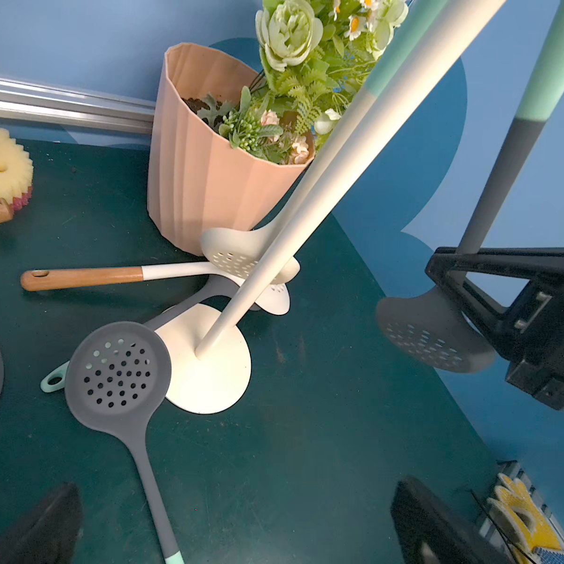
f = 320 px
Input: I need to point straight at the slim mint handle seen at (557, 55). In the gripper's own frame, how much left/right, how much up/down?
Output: 15.1 centimeters right; 11.9 centimeters up.
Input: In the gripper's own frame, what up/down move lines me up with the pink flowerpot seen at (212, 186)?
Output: 3.8 centimeters up.
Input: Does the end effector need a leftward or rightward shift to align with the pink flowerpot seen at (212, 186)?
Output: Left.
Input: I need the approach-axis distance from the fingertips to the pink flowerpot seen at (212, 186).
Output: 30.8 centimeters.
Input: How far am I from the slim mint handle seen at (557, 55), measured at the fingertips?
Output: 22.7 centimeters.
